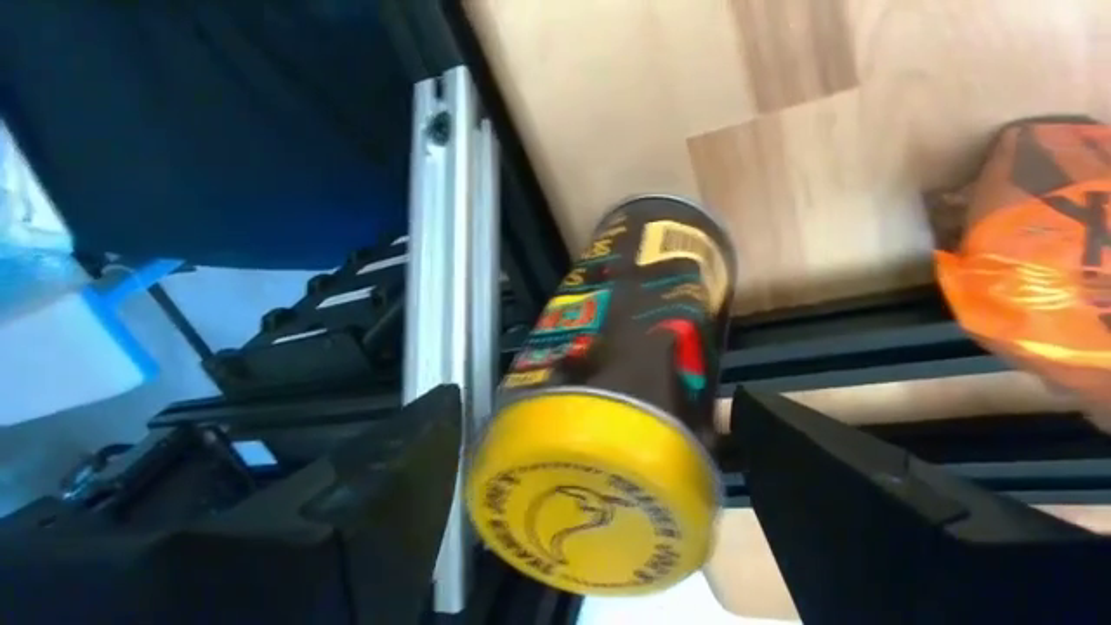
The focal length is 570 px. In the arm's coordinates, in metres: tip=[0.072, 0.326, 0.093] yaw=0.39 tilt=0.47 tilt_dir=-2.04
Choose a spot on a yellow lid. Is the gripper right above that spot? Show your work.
Yellow lid: pixel (592, 485)
Where the gripper would land: (611, 408)
Error right in the picture ≈ 0.001 m
Error up in the picture ≈ 0.001 m
Picture right, in the arm's axes = (cos(yaw), sin(yaw)) = (cos(0.39), sin(0.39)) = (0.925, 0.380)
Picture up, in the arm's axes = (-sin(yaw), cos(yaw)) = (-0.380, 0.925)
Move = error right · picture right + error up · picture up = 0.001 · (0.925, 0.380) + 0.001 · (-0.380, 0.925) = (0.001, 0.001) m
New position = tip + move = (0.072, 0.326) + (0.001, 0.001) = (0.073, 0.327) m
Distance to move = √(0.001² + 0.001²) = 0.001 m
Lined up (within 0.02 m)? 0.001 < 0.02, so yes
